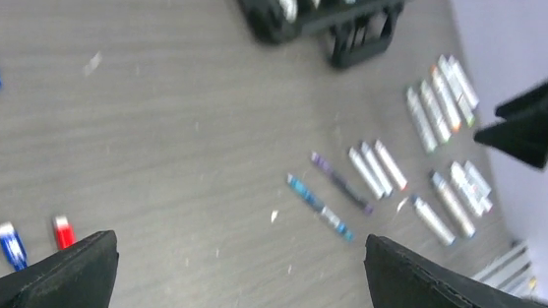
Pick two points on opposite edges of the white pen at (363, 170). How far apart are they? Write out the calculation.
Actual size ≈ 8.3 cm
Endpoints: (349, 148), (381, 197)
Apparent size = √((381 - 349)² + (197 - 148)²) = 59 px
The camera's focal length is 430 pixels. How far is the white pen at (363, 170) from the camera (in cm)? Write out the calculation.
Depth = focal length · actual size / apparent size = 430 · 8.3 / 59 = 60.5 cm
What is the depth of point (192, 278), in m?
0.412
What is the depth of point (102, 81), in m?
0.389
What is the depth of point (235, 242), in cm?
44.5
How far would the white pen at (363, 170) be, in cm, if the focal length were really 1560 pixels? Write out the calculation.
Depth = focal length · actual size / apparent size = 1560 · 8.3 / 59 = 219.5 cm
